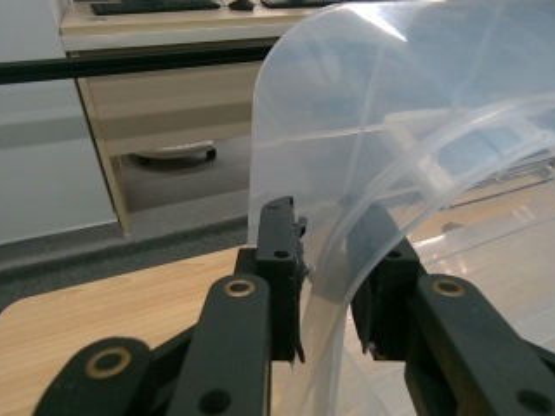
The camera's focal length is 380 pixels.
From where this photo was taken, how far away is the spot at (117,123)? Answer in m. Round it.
Looks like 1.3 metres.
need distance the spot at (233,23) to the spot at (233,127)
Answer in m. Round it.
The distance is about 0.4 metres.
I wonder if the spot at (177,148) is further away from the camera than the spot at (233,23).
Yes.
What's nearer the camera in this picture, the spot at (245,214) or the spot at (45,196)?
The spot at (45,196) sits closer.
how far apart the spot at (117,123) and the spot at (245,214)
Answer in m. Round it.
I get 0.6 metres.
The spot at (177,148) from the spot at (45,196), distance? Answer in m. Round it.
Straight line: 0.7 metres.
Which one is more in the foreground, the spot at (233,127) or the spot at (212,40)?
The spot at (212,40) is closest.
